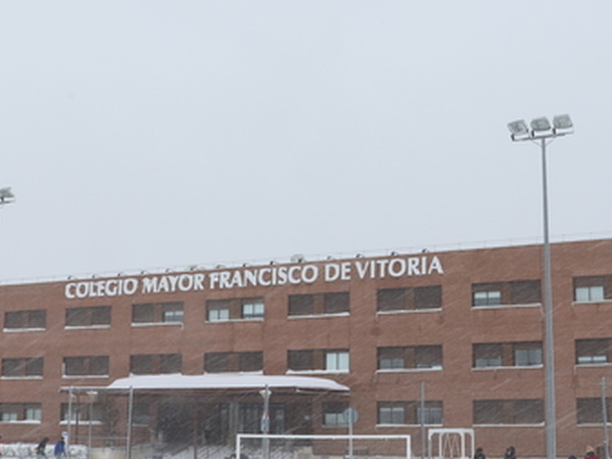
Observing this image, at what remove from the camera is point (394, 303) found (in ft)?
175

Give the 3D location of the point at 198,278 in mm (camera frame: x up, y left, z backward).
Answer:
(-2960, 6451, -59096)

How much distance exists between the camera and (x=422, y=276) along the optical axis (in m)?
52.6

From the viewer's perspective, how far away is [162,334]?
195 ft

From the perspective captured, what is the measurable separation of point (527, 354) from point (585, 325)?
3327 mm

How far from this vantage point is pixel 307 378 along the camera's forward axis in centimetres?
5382

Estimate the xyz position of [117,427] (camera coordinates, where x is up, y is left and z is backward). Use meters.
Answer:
(-11.84, 11.29, -58.60)

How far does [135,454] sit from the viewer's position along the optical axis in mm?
53962

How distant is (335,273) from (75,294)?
723 inches

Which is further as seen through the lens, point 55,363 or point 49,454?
point 55,363

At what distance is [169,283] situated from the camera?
60.2 m

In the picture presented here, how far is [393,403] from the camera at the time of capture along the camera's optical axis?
5218 centimetres

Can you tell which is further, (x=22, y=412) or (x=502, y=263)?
(x=22, y=412)

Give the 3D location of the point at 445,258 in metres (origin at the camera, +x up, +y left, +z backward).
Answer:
(-1.55, -7.46, -52.10)

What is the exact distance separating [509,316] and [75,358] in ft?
92.6

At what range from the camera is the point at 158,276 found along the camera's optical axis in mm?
60617

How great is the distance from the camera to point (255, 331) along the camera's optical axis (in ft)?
186

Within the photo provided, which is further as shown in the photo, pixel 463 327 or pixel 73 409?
pixel 73 409

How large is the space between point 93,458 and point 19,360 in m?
16.1

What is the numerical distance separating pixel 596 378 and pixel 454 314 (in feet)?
26.2

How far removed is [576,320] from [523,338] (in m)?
2.85
